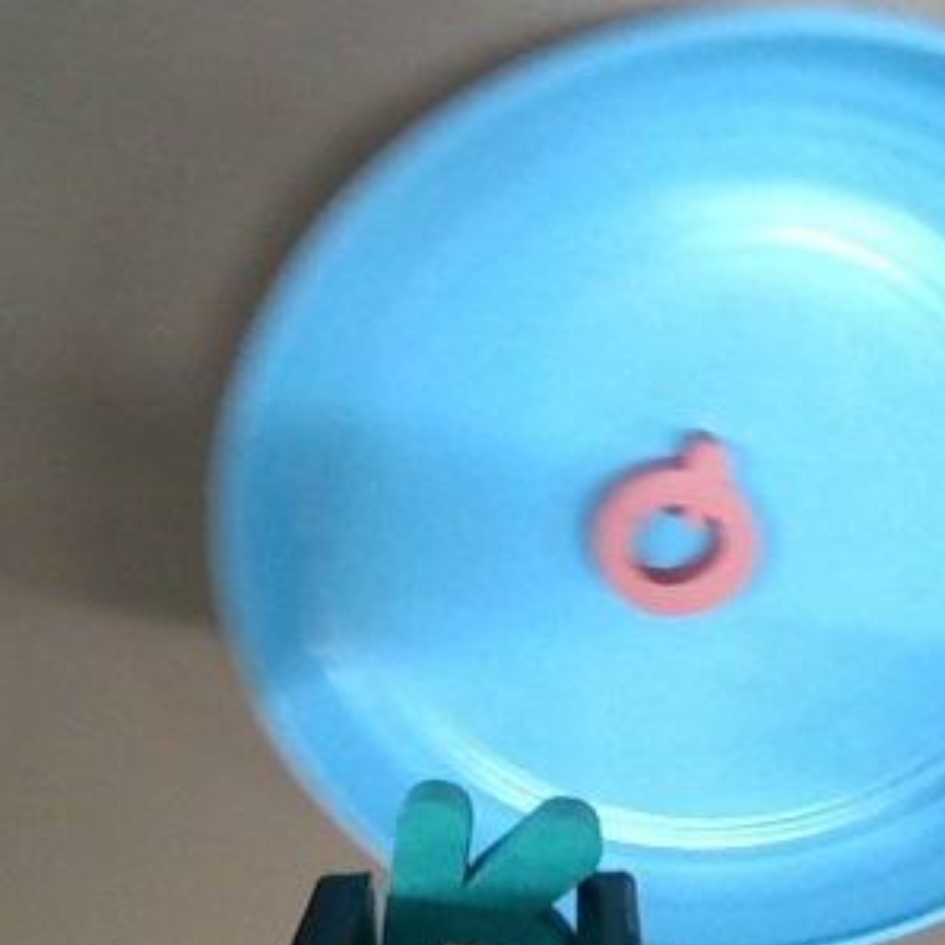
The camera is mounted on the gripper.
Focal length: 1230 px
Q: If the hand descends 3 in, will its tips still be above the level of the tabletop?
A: yep
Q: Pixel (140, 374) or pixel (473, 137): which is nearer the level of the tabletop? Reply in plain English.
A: The one that's lower is pixel (140, 374).
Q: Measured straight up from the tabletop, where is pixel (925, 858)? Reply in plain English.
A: Pixel (925, 858) is 0.7 in above the tabletop.
